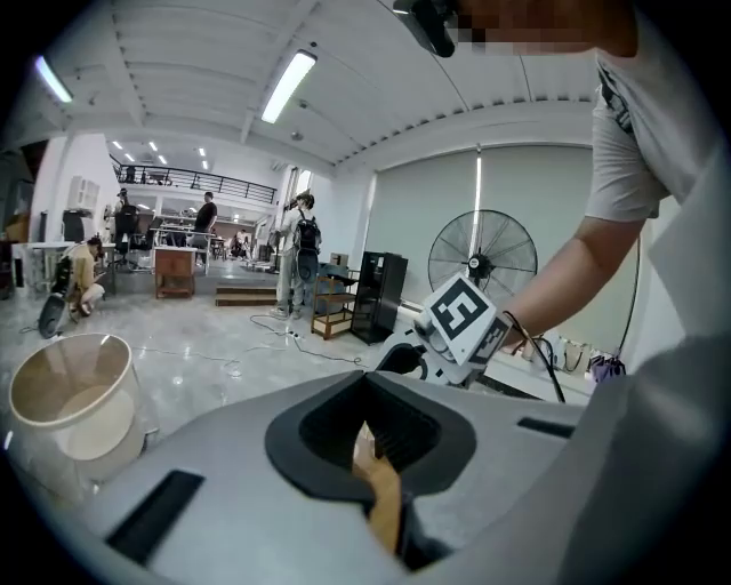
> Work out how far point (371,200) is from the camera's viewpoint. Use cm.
about 285.7 centimetres
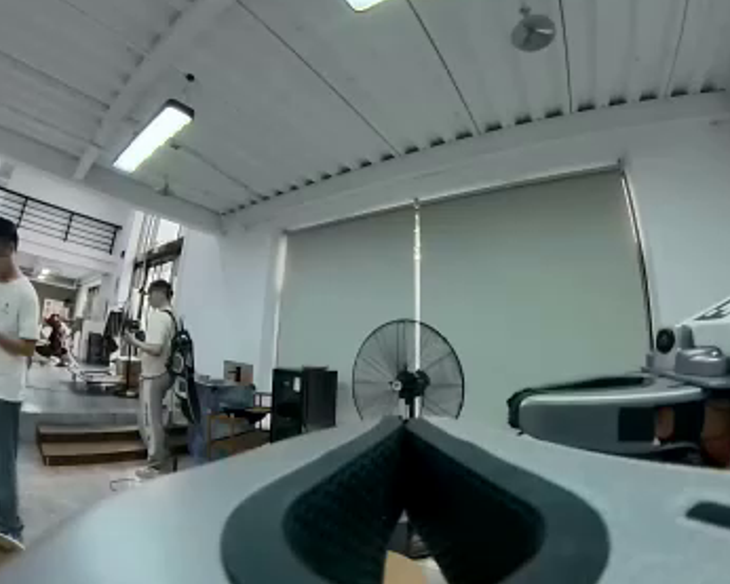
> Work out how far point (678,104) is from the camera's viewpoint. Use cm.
about 141.7 centimetres
